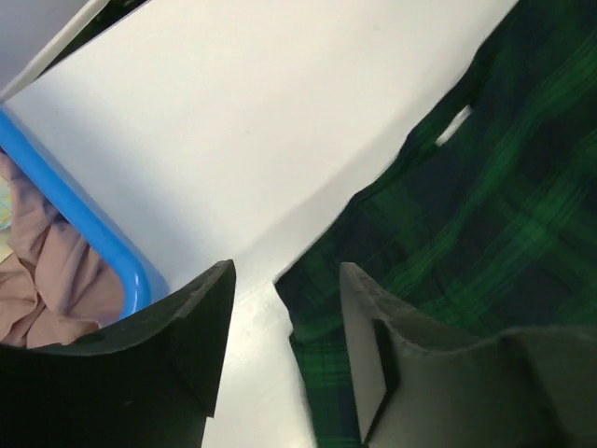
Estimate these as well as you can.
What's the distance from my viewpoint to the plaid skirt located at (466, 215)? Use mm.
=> 346 millimeters.
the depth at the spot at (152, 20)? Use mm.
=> 426 millimeters.
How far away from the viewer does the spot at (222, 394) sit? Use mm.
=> 358 millimeters.
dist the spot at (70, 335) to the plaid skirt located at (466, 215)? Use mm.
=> 388 millimeters.
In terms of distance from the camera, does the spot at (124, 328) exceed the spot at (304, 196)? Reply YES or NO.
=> NO.
